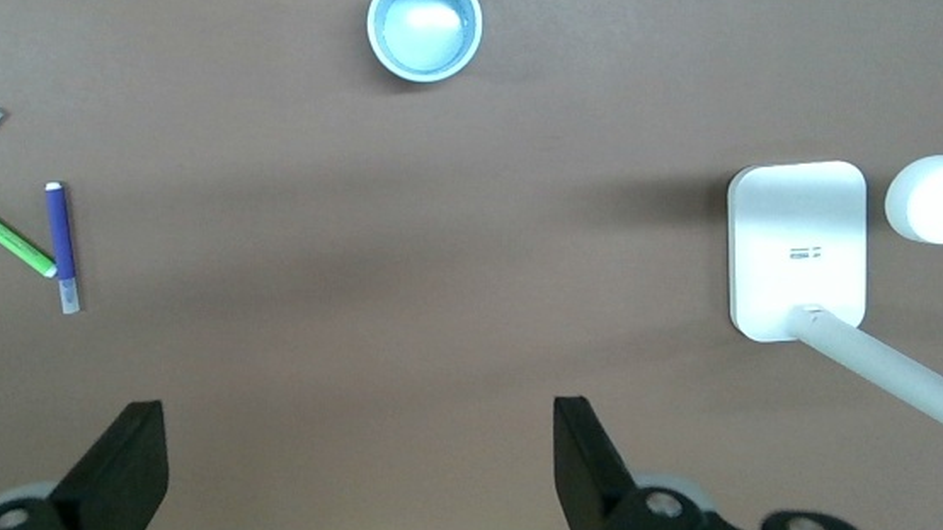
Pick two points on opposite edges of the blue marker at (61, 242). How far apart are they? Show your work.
True size: about 13.3 cm
Edge pixels: (53, 182), (72, 312)
Apparent size = sqrt((72 - 53)^2 + (312 - 182)^2) = 131 px
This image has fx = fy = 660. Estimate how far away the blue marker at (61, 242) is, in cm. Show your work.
Depth = focal length * true size / apparent size = 660 * 13.3 / 131 = 67.0 cm
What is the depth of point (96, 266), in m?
0.660
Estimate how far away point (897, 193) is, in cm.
30.2
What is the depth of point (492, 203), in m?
0.631
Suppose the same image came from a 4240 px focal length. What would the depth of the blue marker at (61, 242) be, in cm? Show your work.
Depth = focal length * true size / apparent size = 4240 * 13.3 / 131 = 430.5 cm
